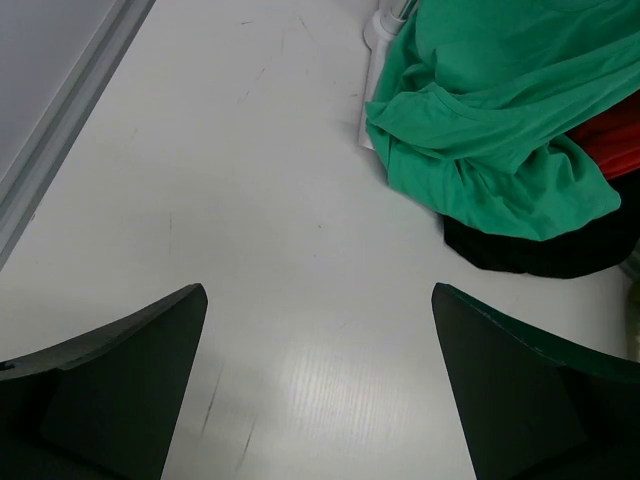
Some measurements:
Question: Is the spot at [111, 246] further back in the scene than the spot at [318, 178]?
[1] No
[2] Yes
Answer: 1

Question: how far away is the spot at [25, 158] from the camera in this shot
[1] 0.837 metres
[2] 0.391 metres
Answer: 2

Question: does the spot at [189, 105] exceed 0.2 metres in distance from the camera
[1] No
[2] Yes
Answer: 2

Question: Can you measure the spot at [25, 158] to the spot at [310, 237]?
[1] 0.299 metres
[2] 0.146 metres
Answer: 1

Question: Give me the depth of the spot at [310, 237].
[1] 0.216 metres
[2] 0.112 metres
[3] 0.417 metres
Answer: 3

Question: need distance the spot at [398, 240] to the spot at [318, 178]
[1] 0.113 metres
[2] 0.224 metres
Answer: 1

